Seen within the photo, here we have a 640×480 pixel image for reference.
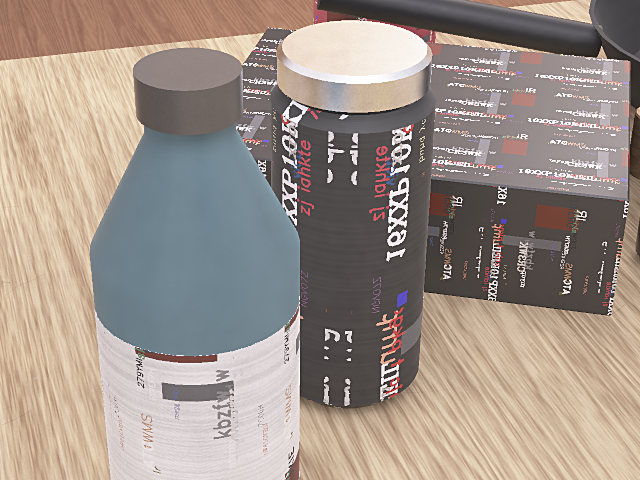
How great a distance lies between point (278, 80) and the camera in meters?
0.460

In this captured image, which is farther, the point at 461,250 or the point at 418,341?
the point at 461,250

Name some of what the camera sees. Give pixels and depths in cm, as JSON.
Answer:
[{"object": "jar", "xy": [356, 201], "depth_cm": 45.8}]

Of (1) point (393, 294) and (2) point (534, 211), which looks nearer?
(1) point (393, 294)

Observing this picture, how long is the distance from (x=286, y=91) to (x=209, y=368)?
0.131 metres

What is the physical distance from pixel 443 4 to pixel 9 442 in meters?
0.388

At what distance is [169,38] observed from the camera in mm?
2671

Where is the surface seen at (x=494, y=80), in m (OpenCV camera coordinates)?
(0.090, -0.082, 0.650)

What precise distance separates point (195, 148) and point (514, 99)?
31.7 cm

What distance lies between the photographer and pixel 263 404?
0.377 metres

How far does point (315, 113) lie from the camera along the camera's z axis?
44.8 cm

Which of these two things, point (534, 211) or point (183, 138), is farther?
point (534, 211)

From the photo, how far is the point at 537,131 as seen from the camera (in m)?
0.599

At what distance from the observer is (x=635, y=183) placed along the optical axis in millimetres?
685

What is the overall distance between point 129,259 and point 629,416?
0.249 m

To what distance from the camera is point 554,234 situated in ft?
1.833

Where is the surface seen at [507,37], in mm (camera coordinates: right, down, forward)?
(112, -121, 756)

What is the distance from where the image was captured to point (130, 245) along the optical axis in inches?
13.86
